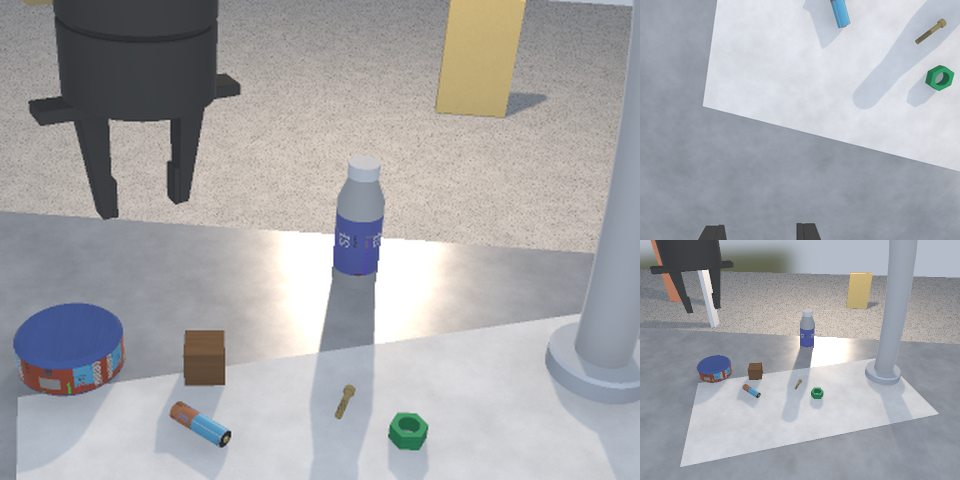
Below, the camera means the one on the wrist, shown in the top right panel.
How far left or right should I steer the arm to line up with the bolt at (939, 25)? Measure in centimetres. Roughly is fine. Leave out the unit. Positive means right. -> 19
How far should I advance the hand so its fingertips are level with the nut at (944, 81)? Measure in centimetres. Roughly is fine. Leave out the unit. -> 24
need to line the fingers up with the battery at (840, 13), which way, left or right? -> right
